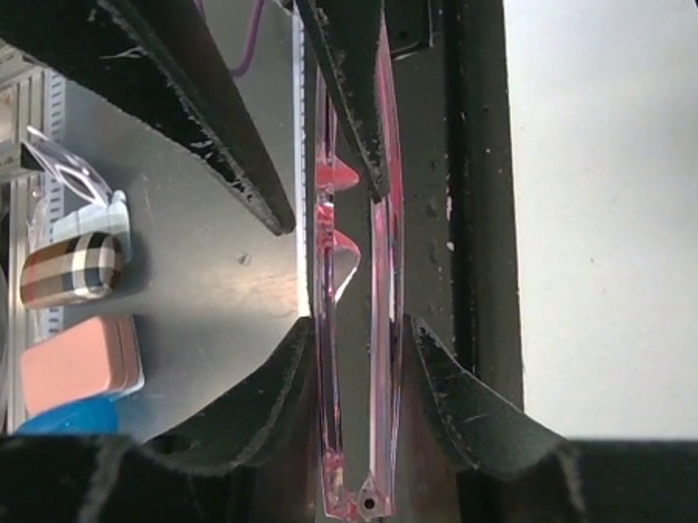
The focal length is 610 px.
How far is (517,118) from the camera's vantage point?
362 millimetres

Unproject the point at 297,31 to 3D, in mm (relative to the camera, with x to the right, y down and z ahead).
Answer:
(-40, -178, 471)

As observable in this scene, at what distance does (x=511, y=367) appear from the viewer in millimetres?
360

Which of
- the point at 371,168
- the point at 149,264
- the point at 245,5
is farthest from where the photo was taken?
the point at 149,264

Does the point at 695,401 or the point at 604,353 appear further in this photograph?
the point at 604,353

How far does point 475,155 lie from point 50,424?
1.577 feet

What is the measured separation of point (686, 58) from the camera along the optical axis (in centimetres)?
30.7

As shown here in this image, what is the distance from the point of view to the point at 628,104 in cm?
32.3

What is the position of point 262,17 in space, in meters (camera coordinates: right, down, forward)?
(-0.070, -0.198, 0.494)

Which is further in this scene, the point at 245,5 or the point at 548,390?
the point at 245,5

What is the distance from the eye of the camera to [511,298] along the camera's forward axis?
361mm

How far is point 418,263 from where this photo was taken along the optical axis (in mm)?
397

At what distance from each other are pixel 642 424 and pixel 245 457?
0.302 m

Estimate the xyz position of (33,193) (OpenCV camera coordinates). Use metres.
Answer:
(-0.355, -0.077, 0.690)

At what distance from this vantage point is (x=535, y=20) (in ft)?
1.170

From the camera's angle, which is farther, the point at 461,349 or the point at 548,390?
the point at 461,349

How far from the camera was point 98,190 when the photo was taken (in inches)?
23.30

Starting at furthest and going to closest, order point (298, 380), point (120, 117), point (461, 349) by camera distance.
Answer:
point (120, 117) → point (461, 349) → point (298, 380)

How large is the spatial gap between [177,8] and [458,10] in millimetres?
322

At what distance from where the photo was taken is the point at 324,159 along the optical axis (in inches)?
6.12

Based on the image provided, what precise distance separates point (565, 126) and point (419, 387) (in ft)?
0.933

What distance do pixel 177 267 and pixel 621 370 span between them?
0.374m
